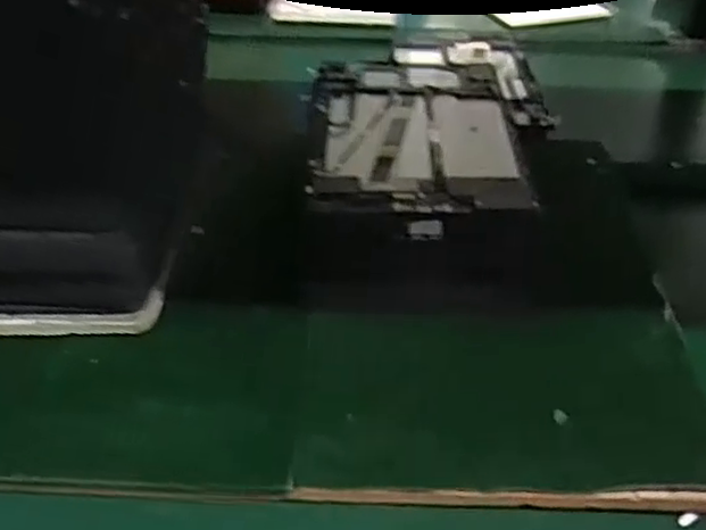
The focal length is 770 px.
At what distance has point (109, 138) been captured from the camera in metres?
0.52

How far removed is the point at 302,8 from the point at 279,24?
3.9 cm

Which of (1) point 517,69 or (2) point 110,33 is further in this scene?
(1) point 517,69

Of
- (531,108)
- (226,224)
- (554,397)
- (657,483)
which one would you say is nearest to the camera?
(657,483)

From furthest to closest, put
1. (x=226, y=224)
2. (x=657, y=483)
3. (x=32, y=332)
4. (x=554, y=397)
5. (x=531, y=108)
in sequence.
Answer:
(x=531, y=108) → (x=226, y=224) → (x=32, y=332) → (x=554, y=397) → (x=657, y=483)

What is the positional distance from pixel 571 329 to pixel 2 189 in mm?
373

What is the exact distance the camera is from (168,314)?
1.697 ft

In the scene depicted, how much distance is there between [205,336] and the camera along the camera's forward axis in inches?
19.74

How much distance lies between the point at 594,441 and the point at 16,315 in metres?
0.36

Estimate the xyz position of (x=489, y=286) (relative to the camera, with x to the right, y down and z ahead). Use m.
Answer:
(0.089, 0.014, 0.498)

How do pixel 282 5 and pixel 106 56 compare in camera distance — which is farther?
pixel 282 5

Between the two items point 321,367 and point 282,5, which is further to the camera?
point 282,5

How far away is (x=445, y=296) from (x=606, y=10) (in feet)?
2.46

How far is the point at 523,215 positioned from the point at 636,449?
0.17 m

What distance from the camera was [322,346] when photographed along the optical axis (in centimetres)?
48.0

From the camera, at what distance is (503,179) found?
1.706 ft

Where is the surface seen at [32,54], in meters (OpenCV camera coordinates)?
(-0.197, -0.130, 0.487)

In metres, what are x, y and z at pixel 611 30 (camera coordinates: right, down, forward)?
(0.364, -0.331, 1.074)

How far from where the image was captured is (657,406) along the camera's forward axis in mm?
439

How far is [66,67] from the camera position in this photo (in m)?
0.50

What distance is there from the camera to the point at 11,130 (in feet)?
1.61

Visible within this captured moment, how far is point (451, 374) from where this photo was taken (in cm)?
46.0

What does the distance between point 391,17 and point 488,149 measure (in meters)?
0.54
